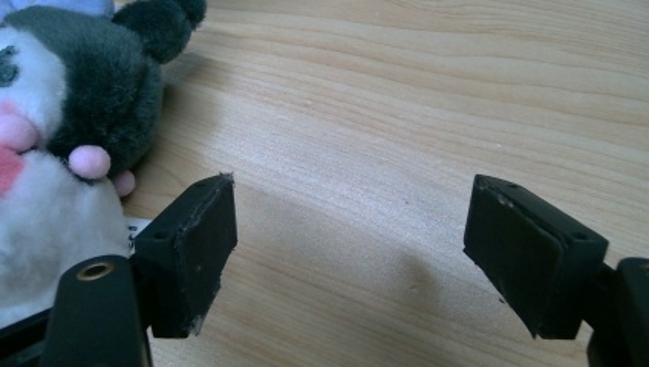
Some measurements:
**Question:** Report the depth value at the surface at 395,320.
**Answer:** Roughly 110 mm.

**Question:** Report the depth value at the plush toy seen at 69,98.
**Answer:** Roughly 90 mm.

**Question:** Report the depth value at the surface at 371,265.
**Answer:** Roughly 117 mm.

